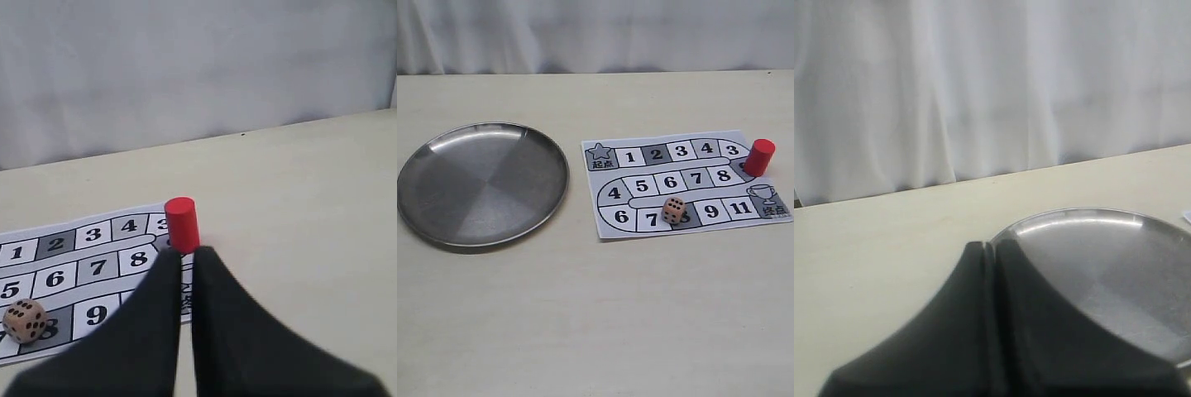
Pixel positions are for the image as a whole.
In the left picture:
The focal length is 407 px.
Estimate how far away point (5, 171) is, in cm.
73.2
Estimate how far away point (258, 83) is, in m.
0.694
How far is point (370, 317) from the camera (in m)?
0.344
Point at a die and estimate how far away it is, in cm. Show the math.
Location: (24, 319)
Endpoints: (9, 305), (40, 336)
Size in pixels = sqrt((40 - 9)^2 + (336 - 305)^2) = 44 px
Physical size: about 4.0 cm
Distance from the camera = focal length * physical size / size in pixels = 407 * 4.0 / 44 = 37.0 cm
